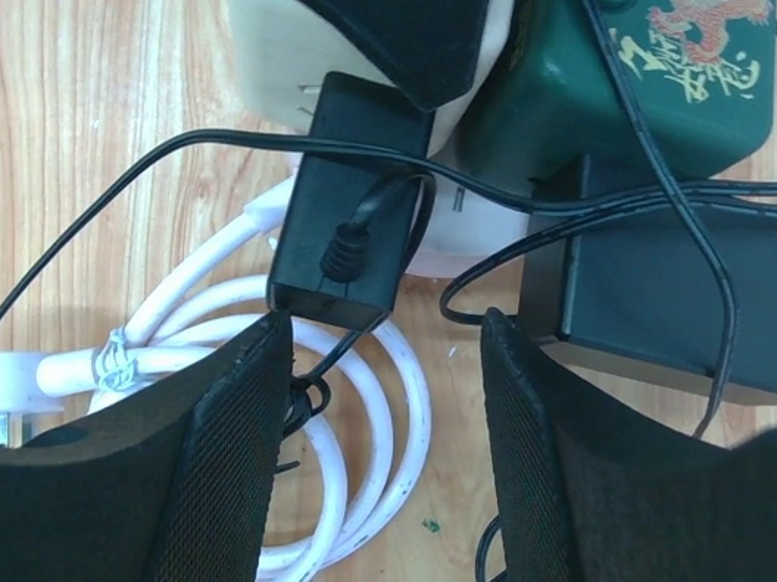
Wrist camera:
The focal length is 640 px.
Given the small black plug at (x=350, y=205) and the larger black adapter at (x=690, y=302), the object closer to the gripper's fingertips is the small black plug.
The small black plug at (x=350, y=205) lies, in relation to the green cube at (x=632, y=37), on the left side of it in the image.
The way the small black plug at (x=350, y=205) must go, vertically in the frame, to land at the green cube at (x=632, y=37) is up.
